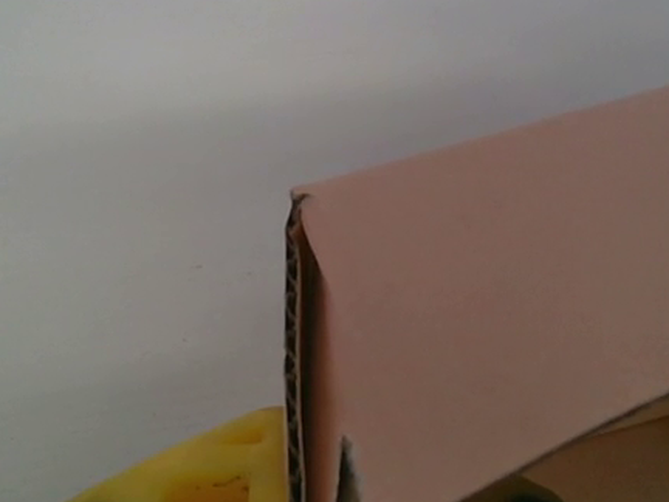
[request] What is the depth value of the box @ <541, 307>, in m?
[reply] 0.077 m
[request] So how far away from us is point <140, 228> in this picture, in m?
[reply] 0.178 m
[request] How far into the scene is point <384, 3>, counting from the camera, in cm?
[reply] 24.0 cm
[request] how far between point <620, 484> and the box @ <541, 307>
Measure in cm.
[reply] 10.2 cm
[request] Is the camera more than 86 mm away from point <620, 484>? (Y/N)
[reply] Y
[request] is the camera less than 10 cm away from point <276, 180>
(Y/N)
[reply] N
